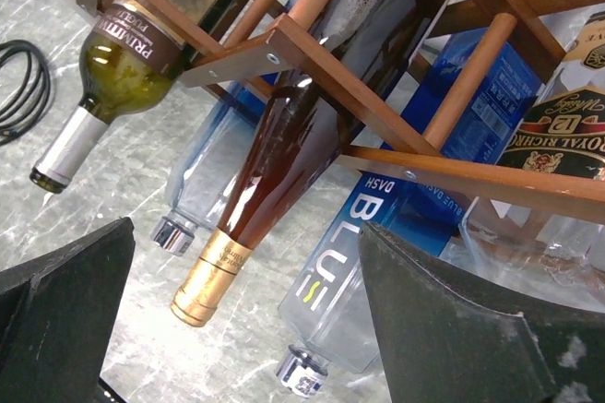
Is the gripper to the left of the gold-foiled bottle at <373, 24> in the image?
Answer:
yes
Tell me how far the end effector's fingertips are from the rack bar at <480, 61>. Answer in centimetres.
Answer:
Approximately 18.3 centimetres.
Horizontally speaking, is the chrome bottle cap at <172, 236> right of the tool tip?
Answer:
no
From the tips of the fingers, how far forward along the approach axis is the gold-foiled bottle at <373, 24> in centimetres?
Answer:
14.9 centimetres in the pointing direction.
After a 6 centimetres push forward along its pointing axis, is the end effector still shy of the chrome bottle cap at <172, 236>?
Answer:
yes
